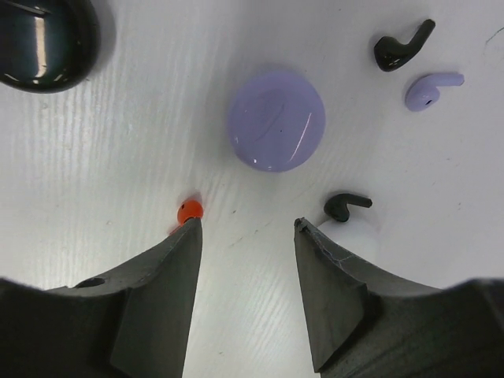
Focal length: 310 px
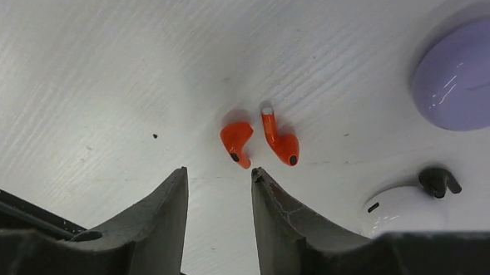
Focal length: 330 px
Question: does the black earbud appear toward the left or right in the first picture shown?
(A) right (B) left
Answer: (A) right

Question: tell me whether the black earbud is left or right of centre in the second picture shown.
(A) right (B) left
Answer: (A) right

